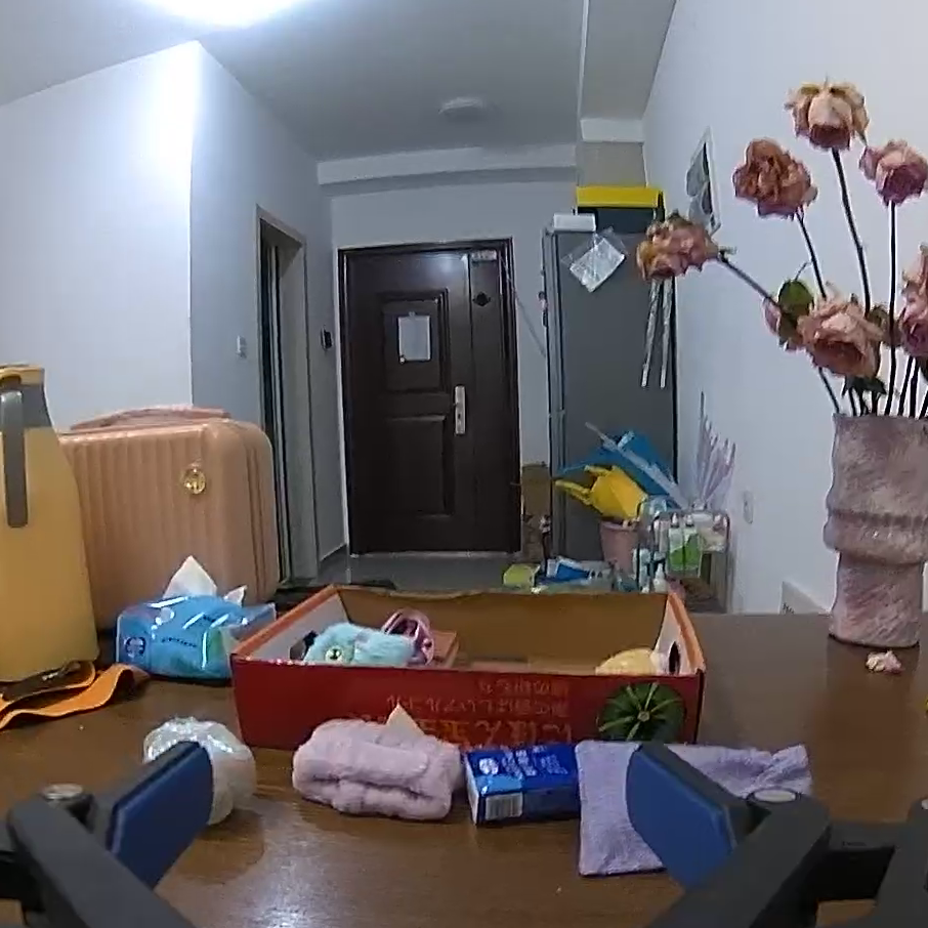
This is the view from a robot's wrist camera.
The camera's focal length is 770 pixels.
If the folded lilac towel at x=377, y=772 were picked up and set down at the purple pouch, which way would it have moved across the image: left or right? Return JSON. Answer: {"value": "right"}
What 3D move in camera directions (left/right, up/down, forward/back) takes the blue tissue pack at x=520, y=783 to the position of the folded lilac towel at x=377, y=772? [centimetres] Use signs: + is right and down and forward. Return JSON. Answer: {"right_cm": -8.3, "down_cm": -0.3, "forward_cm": 1.5}
Is the blue tissue pack narrow enough for the jaws at an opening of 10 cm? Return JSON. Answer: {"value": true}
